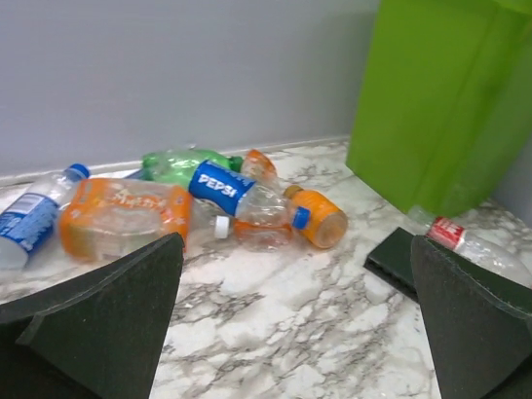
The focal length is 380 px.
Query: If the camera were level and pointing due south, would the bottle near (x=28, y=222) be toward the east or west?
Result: east
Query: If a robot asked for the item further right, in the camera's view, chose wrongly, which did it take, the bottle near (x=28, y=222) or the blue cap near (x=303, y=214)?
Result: the bottle
